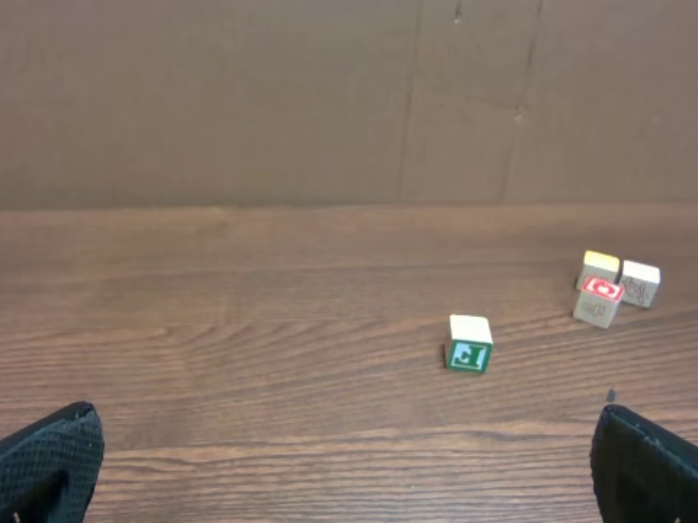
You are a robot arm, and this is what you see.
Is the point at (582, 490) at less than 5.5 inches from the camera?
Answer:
no
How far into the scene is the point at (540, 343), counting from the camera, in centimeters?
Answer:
38.8 centimeters
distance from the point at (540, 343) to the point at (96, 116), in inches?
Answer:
21.2 inches
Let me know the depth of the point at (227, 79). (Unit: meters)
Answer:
0.543 meters
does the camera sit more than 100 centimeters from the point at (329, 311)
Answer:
no
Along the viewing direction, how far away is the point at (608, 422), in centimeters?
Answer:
8.5 centimeters
